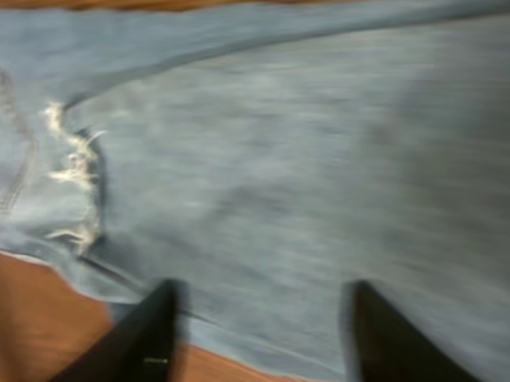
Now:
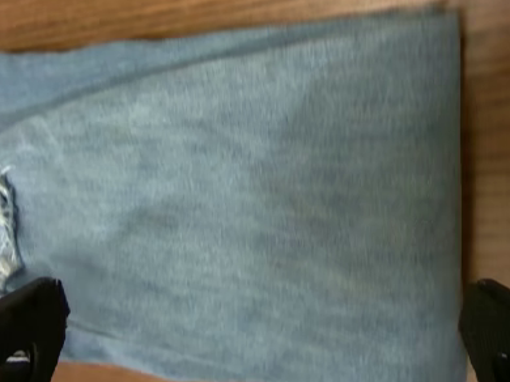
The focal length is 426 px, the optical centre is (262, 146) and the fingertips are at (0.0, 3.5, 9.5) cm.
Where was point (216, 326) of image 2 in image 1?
[325, 323]
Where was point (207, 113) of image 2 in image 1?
[344, 89]
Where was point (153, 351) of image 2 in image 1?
[246, 339]
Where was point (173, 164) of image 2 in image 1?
[292, 143]
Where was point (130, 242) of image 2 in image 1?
[228, 223]
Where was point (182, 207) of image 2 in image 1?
[295, 191]
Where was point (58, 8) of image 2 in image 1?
out of view
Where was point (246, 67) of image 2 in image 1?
[400, 40]
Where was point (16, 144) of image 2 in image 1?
[111, 108]
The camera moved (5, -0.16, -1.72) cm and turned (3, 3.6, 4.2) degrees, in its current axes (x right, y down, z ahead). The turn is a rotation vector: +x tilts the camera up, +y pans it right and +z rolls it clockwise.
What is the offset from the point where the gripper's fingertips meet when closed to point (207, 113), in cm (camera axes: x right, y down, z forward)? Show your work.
Match in image 1: (344, 89)
Lens distortion: small
With the camera's turn undone = (344, 89) rotated by (-3, -3.6, -4.2) degrees = (313, 107)
Parallax in x = 313 - 207 = 106 px
Pixels from centre = 313 - 262 = 51 px
Depth = (focal length * move right - pixels from centre * move ahead) / parallax = (426 * 5 - 51 * (-1.72)) / 106 = (2130 - (-87.72)) / 106 = 2217.72 / 106 = 20.9 cm
Right of the camera = (x - centre x) * depth / focal length = (207 - 262) * 20.9 / 426 = -2.7 cm
Down from the camera = (y - centre y) * depth / focal length = (113 - 146) * 20.9 / 426 = -1.6 cm
From the fingertips = (right, down, depth) - fingertips = (-2.7, -1.6, 20.9) - (0.0, 3.5, 9.5) = (-2.7, -5.1, 11.4) cm
Is that point where the fingertips would close? no
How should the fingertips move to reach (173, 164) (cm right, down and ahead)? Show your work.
Match in image 1: (292, 143)
Lens distortion: small
With the camera's turn undone = (292, 143) rotated by (-3, -3.6, -4.2) degrees = (266, 164)
Parallax in x = 266 - 173 = 93 px
Pixels from centre = 266 - 262 = 4 px
Depth = (focal length * move right - pixels from centre * move ahead) / parallax = (426 * 5 - 4 * (-1.72)) / 93 = (2130 - (-6.88)) / 93 = 2136.88 / 93 = 23.0 cm
Right of the camera = (x - centre x) * depth / focal length = (173 - 262) * 23.0 / 426 = -4.8 cm
Down from the camera = (y - centre y) * depth / focal length = (164 - 146) * 23.0 / 426 = 1.0 cm
From the fingertips = (right, down, depth) - fingertips = (-4.8, 1.0, 23.0) - (0.0, 3.5, 9.5) = (-4.8, -2.5, 13.5) cm
Is that point where the fingertips would close? no
